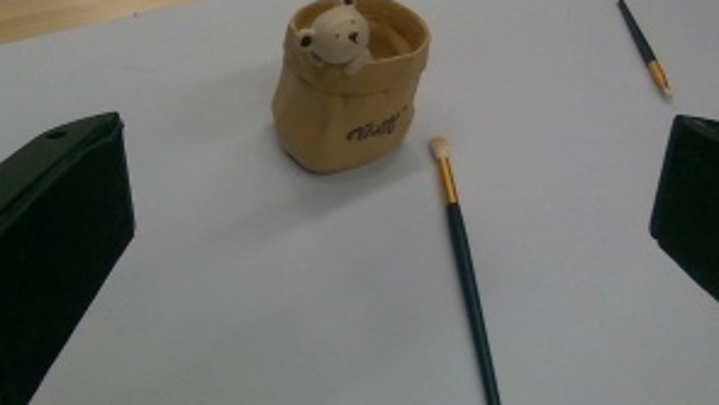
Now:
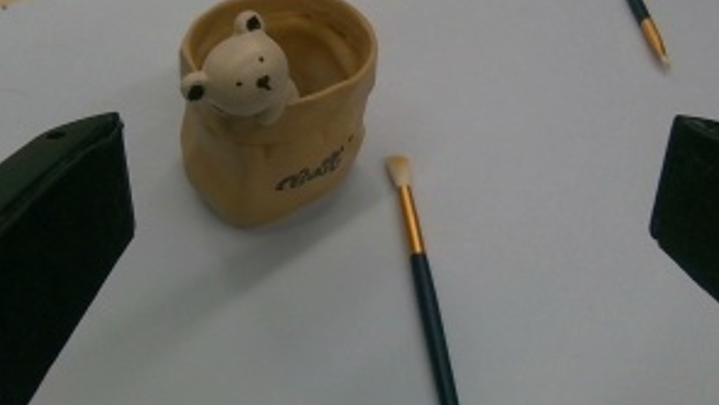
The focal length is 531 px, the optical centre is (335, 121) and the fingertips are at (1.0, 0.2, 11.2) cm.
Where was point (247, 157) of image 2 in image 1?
[330, 104]
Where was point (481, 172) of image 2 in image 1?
[507, 156]
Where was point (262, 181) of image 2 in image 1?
[337, 127]
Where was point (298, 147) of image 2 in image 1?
[367, 102]
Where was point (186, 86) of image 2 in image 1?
[298, 38]
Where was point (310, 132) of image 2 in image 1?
[377, 91]
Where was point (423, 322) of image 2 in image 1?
[455, 252]
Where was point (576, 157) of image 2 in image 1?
[587, 156]
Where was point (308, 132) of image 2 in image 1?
[375, 91]
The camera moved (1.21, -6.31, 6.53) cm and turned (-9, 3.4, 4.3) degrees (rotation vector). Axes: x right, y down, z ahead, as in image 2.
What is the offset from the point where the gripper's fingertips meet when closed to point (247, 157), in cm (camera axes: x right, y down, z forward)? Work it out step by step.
In image 1: (330, 104)
Lens distortion: small
Corrected for the turn = (330, 104) rotated by (9, -3.4, -4.3) degrees = (294, 21)
Parallax in y = 21 − 157 = -136 px
Pixels from centre = 21 − 121 = -100 px
Depth = (focal length × move down − pixels from centre × move ahead) ÷ parallax = (531 × (-6.31) − (-100) × 6.53) ÷ (-136) = (-3350.61 − (-653)) ÷ (-136) = -2697.61 ÷ (-136) = 19.8 cm
Right of the camera = (x − centre x) × depth ÷ focal length = (247 − 335) × 19.8 ÷ 531 = -3.3 cm
Down from the camera = (y − centre y) × depth ÷ focal length = (157 − 121) × 19.8 ÷ 531 = 1.3 cm
Offset = (right, down, depth) − fingertips = (-3.3, 1.3, 19.8) − (1.0, 0.2, 11.2) = (-4.3, 1.1, 8.6) cm
Between the fingers? no
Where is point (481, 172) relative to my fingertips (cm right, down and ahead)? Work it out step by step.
In image 1: (507, 156)
Lens distortion: small
Corrected for the turn = (507, 156) rotated by (9, -3.4, -4.3) degrees = (472, 61)
Parallax in y = 61 − 172 = -111 px
Pixels from centre = 61 − 121 = -60 px
Depth = (focal length × move down − pixels from centre × move ahead) ÷ parallax = (531 × (-6.31) − (-60) × 6.53) ÷ (-111) = (-3350.61 − (-391.8)) ÷ (-111) = -2958.81 ÷ (-111) = 26.7 cm
Right of the camera = (x − centre x) × depth ÷ focal length = (481 − 335) × 26.7 ÷ 531 = 7.3 cm
Down from the camera = (y − centre y) × depth ÷ focal length = (172 − 121) × 26.7 ÷ 531 = 2.6 cm
Offset = (right, down, depth) − fingertips = (7.3, 2.6, 26.7) − (1.0, 0.2, 11.2) = (6.3, 2.4, 15.5) cm
Between the fingers? no
